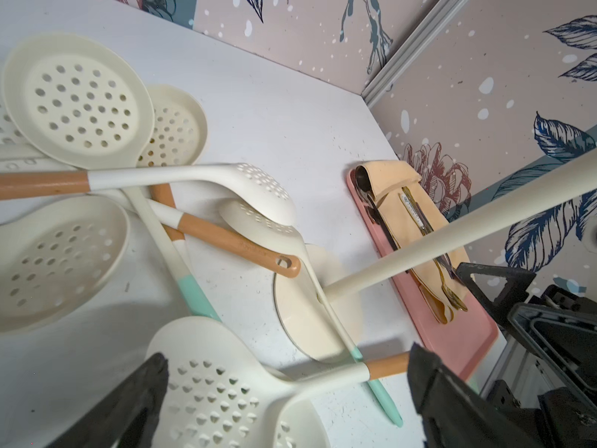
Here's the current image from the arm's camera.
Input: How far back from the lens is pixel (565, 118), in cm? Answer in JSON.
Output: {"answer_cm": 53.7}
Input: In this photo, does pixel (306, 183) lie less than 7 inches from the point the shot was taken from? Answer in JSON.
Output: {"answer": false}
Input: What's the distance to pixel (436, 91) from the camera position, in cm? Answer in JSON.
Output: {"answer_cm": 70.8}
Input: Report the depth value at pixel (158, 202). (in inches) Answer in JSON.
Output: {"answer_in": 9.2}
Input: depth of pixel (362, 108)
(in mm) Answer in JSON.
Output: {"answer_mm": 748}
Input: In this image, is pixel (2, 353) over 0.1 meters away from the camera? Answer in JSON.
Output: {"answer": true}
